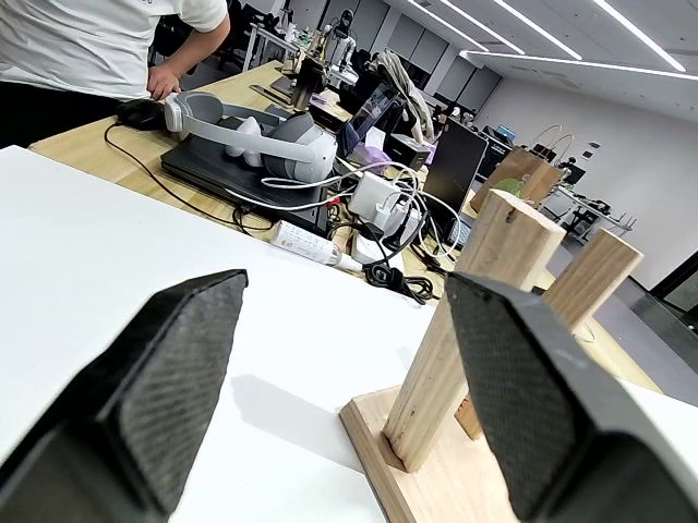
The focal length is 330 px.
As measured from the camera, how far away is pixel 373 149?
1.04m

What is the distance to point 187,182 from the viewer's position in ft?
1.72

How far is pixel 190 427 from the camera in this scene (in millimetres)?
69

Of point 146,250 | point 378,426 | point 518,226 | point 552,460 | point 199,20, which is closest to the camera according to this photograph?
point 552,460

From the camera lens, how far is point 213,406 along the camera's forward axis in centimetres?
8.1

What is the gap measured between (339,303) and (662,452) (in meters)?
0.41

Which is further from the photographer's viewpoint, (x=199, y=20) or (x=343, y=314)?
(x=199, y=20)

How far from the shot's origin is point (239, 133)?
55.6 cm

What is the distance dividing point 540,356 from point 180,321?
67 millimetres

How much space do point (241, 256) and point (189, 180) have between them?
20.0 cm

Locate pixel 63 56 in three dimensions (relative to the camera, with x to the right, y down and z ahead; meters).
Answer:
(-0.687, -0.519, 0.786)

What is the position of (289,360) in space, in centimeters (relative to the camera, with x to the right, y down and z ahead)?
(-5.8, 9.1, 33.2)

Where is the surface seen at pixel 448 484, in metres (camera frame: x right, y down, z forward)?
(0.084, 0.176, 0.272)

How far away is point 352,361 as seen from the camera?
1.215 ft

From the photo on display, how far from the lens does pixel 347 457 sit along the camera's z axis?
27.9 centimetres

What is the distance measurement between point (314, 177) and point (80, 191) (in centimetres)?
33.5

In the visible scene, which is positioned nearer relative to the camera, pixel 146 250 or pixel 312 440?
pixel 312 440

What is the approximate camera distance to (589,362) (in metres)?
0.06

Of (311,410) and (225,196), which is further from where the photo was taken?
(225,196)

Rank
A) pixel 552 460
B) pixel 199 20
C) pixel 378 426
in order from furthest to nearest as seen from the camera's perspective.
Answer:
1. pixel 199 20
2. pixel 378 426
3. pixel 552 460

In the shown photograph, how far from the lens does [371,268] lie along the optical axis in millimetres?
532
